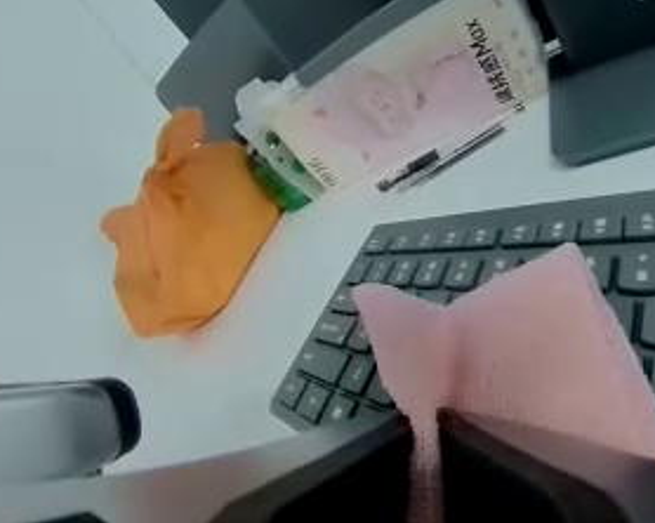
A straight line from point <420, 64> to the box at <394, 100> would be 42 millimetres long.
From the viewpoint of this photo, point <420, 64> is 271 millimetres away.
When point <505, 62> and the box at <394, 100> are compared by distance to the camera, the closer is point <505, 62>.
